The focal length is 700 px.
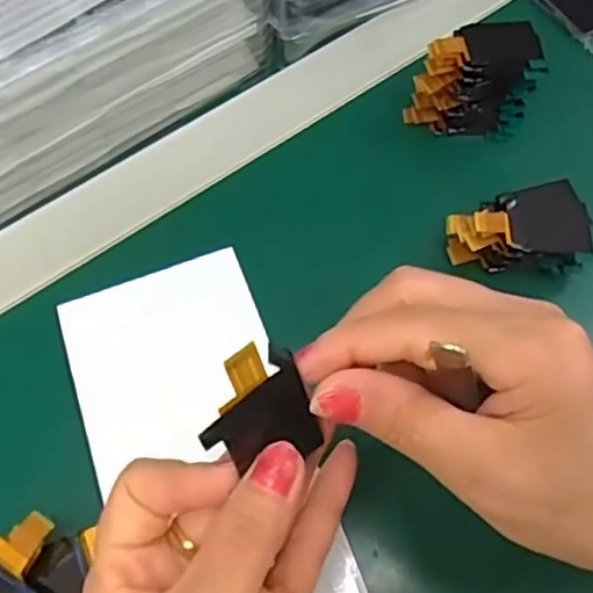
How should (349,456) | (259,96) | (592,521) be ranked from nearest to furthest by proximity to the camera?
(592,521), (349,456), (259,96)

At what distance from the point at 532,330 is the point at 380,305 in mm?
47

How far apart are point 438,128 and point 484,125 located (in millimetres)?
25

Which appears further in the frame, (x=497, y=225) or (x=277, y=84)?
(x=277, y=84)

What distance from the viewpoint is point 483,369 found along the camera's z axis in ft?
0.633

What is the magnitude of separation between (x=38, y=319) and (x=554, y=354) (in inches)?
9.18

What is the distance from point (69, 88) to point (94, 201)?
0.057 metres

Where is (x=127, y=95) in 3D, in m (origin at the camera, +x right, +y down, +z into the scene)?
(-0.084, -0.101, 0.349)

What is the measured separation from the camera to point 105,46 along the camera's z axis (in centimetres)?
32.4

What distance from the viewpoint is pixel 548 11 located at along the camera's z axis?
39.7cm

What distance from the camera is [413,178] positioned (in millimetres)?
375

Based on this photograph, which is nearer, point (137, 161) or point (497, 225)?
point (497, 225)

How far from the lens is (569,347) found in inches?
7.45

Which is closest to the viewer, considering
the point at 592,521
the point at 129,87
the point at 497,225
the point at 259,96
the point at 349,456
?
the point at 592,521

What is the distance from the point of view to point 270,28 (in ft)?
1.226

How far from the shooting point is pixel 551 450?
19.1cm

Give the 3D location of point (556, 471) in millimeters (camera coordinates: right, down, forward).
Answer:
(71, 47, 192)

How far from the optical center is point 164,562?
0.221 metres

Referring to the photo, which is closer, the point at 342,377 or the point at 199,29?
the point at 342,377

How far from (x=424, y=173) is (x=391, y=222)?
0.032 meters

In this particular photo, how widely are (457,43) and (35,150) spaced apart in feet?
0.679

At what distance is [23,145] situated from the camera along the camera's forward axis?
32.9 centimetres

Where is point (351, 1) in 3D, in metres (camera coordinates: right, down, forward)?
(0.032, -0.171, 0.391)
